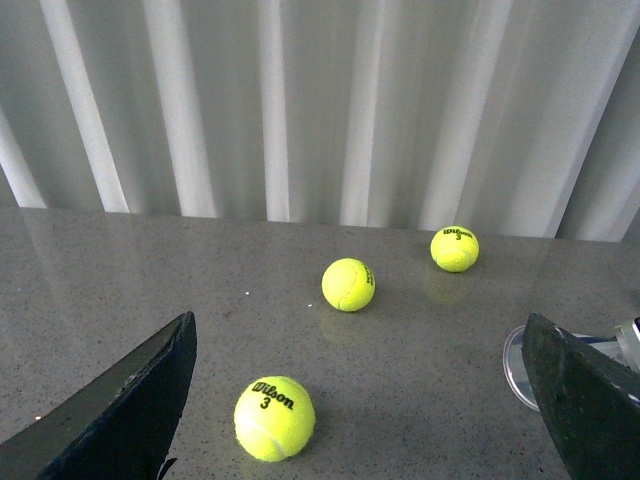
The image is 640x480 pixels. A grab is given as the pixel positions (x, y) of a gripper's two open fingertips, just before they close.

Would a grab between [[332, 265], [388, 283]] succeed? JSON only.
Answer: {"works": false, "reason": "slips"}

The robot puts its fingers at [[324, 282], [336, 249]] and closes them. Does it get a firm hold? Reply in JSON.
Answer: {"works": false, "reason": "finger_hits_object"}

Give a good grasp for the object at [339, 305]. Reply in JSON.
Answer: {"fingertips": [[320, 276], [375, 298]]}

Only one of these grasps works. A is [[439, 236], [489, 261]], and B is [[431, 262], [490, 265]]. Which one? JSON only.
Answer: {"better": "A", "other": "misses"}

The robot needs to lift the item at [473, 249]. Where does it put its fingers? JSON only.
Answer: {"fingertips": [[426, 250], [483, 252]]}

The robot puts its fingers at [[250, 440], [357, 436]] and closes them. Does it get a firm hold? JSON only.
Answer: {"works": false, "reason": "finger_hits_object"}

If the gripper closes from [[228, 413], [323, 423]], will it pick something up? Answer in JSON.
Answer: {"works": true}

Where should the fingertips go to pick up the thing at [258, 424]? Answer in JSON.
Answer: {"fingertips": [[222, 424], [327, 418]]}

